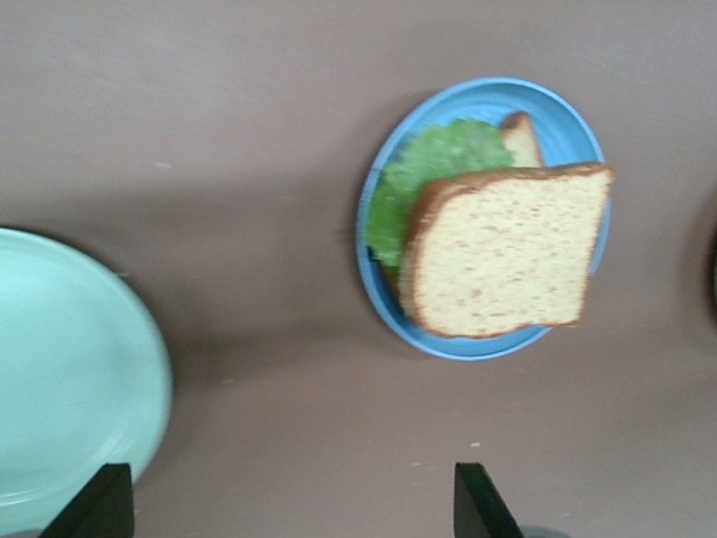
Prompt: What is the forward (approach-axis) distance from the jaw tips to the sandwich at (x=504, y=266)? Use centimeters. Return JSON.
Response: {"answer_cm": 18.9}

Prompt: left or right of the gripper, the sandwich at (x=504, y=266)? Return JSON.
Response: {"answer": "right"}

